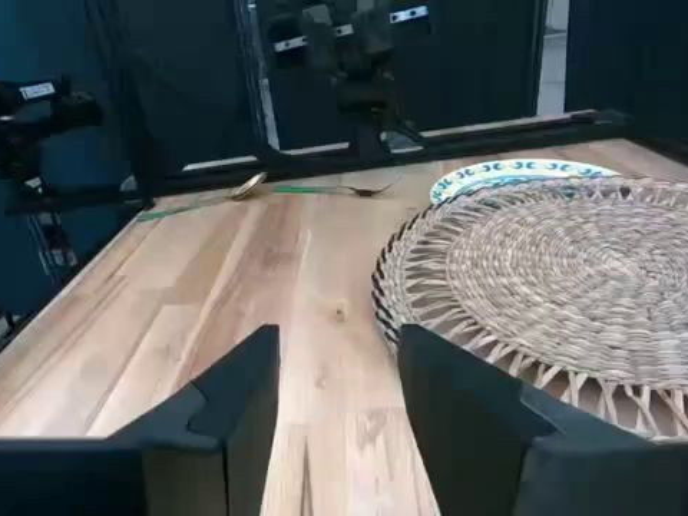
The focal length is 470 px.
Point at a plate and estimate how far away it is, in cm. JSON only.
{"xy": [489, 174], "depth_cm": 58.8}
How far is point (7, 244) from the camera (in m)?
1.961
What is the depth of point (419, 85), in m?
1.367
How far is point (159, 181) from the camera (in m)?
0.781
